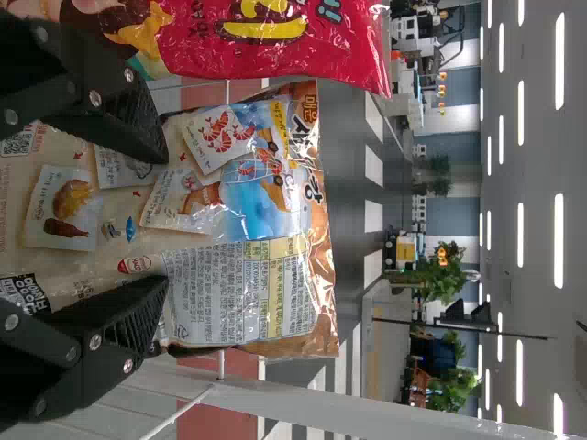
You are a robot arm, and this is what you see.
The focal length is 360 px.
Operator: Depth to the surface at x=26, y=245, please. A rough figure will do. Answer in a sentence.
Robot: The surface at x=26, y=245 is at a depth of 16cm.
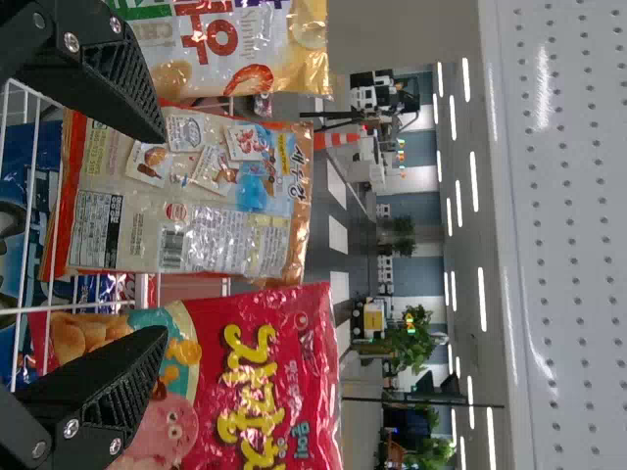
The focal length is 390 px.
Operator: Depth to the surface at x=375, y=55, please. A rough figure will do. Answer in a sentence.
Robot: The surface at x=375, y=55 is at a depth of 222cm.
